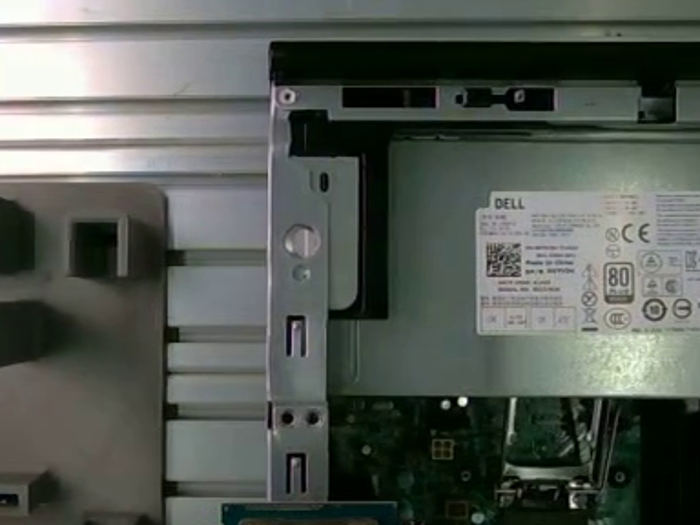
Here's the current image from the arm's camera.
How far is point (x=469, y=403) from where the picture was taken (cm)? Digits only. 35.8
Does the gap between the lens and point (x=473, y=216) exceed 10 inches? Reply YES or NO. NO
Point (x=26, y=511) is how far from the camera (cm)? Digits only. 32.6
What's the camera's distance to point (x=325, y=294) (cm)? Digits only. 20.2
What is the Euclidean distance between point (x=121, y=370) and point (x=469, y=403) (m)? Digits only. 0.175
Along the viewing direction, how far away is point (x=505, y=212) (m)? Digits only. 0.220
